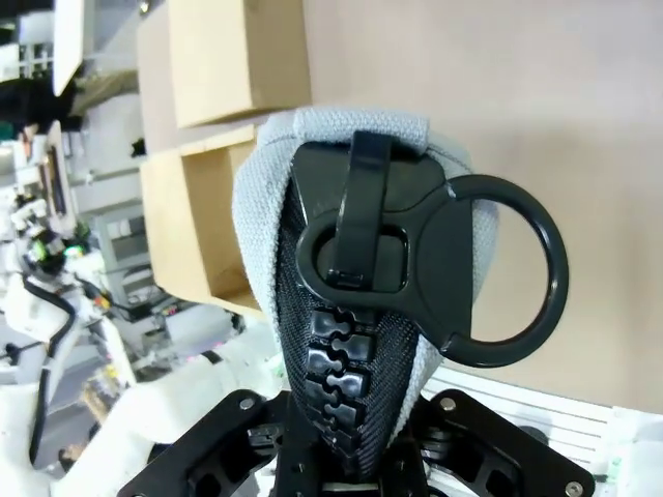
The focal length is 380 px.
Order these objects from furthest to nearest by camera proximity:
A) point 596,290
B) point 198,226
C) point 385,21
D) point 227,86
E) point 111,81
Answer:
point 111,81 > point 198,226 > point 227,86 > point 385,21 > point 596,290

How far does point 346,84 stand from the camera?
390 mm

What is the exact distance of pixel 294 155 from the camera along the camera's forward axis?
84 millimetres

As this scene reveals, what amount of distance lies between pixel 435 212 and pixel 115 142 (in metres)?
3.702

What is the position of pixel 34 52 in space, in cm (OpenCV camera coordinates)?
(-347.6, -239.1, 293.9)

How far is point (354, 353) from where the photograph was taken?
0.247 feet

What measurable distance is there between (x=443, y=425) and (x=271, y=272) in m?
0.060

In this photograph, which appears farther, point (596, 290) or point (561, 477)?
point (596, 290)

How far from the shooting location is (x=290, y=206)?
3.25 inches

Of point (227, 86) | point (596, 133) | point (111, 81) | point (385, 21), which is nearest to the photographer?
point (596, 133)

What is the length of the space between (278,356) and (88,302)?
2.159m

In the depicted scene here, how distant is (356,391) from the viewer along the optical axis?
0.246 ft

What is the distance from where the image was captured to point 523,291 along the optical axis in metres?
0.329

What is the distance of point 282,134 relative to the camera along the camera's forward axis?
0.294 feet

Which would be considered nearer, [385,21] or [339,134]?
[339,134]

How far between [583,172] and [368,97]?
0.755 feet

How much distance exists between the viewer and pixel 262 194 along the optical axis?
8.5 cm

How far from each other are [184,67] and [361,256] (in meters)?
0.480

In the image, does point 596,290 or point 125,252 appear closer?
point 596,290

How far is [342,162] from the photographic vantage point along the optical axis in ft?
0.267

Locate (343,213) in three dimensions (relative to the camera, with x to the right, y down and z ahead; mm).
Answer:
(2, -8, 73)

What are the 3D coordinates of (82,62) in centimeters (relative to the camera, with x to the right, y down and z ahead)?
(-96.3, -74.9, 109.7)

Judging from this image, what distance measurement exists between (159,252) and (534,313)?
0.598 meters
